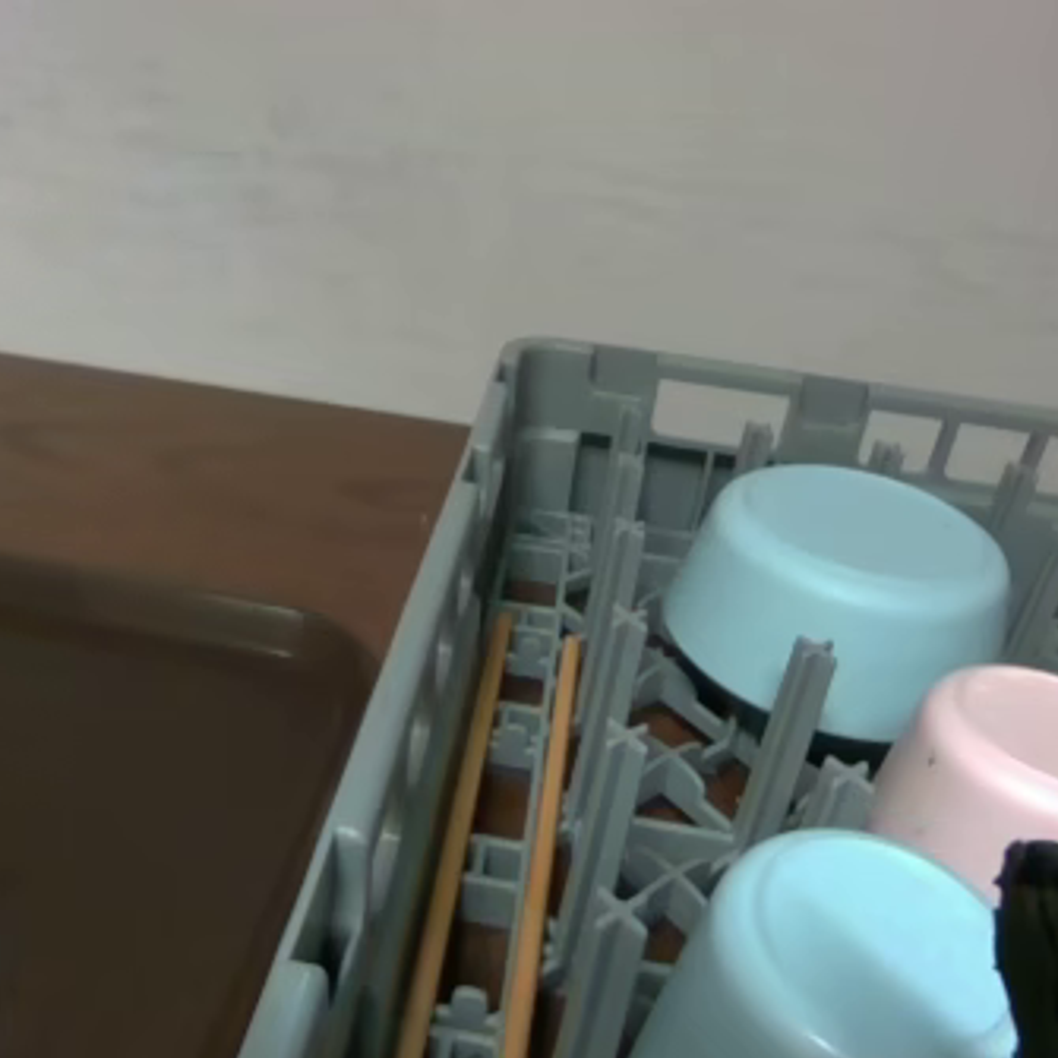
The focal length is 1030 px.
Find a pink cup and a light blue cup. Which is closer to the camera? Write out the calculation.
Pink cup: at (1024, 762), depth ≈ 22.3 cm
Light blue cup: at (841, 557), depth ≈ 32.3 cm
Depths: 22.3 < 32.3
Answer: pink cup
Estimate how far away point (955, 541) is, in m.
0.339
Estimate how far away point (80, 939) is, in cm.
28.2
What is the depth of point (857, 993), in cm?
16.6
